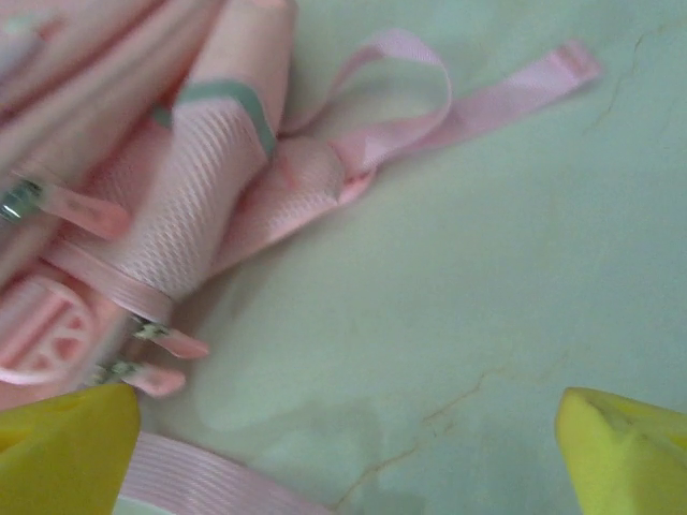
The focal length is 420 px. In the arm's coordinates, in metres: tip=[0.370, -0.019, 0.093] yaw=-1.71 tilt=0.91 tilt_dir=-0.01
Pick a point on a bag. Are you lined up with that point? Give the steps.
Bag: pixel (193, 182)
Spot straight below the gripper: (378, 426)
Error right in the picture ≈ -0.062 m
Error up in the picture ≈ 0.081 m
Picture right, in the arm's axes = (cos(yaw), sin(yaw)) = (cos(-1.71), sin(-1.71)) = (-0.139, -0.990)
Picture up, in the arm's axes = (-sin(yaw), cos(yaw)) = (0.990, -0.139)
Move = error right × picture right + error up × picture up = -0.062 × (-0.139, -0.990) + 0.081 × (0.990, -0.139) = (0.089, 0.050) m
Goal = tip + move = (0.370, -0.019) + (0.089, 0.050) = (0.459, 0.031) m
Distance to move = √(0.089² + 0.050²) = 0.102 m
Lined up (within 0.02 m)? 0.102 ≥ 0.02, so no
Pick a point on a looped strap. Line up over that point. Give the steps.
Looped strap: pixel (430, 108)
Spot straight below the gripper: (378, 426)
Error right in the picture ≈ 0.031 m
Error up in the picture ≈ 0.153 m
Picture right, in the arm's axes = (cos(yaw), sin(yaw)) = (cos(-1.71), sin(-1.71)) = (-0.139, -0.990)
Picture up, in the arm's axes = (-sin(yaw), cos(yaw)) = (0.990, -0.139)
Move = error right × picture right + error up × picture up = 0.031 × (-0.139, -0.990) + 0.153 × (0.990, -0.139) = (0.147, -0.052) m
Goal = tip + move = (0.370, -0.019) + (0.147, -0.052) = (0.517, -0.071) m
Distance to move = √(0.147² + (-0.052)²) = 0.156 m
Lined up already (within 0.02 m)? 0.156 ≥ 0.02, so no
